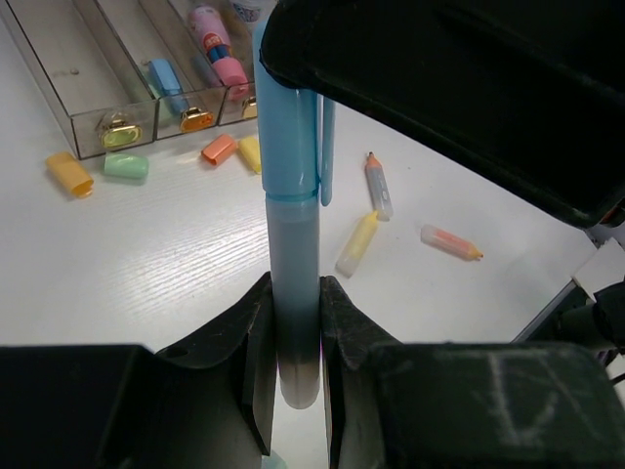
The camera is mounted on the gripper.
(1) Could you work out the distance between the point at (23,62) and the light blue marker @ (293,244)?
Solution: 0.463 m
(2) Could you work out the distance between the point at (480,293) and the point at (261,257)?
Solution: 0.311 m
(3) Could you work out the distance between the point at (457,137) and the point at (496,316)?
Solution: 0.505 m
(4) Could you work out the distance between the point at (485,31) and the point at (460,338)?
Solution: 0.462 m
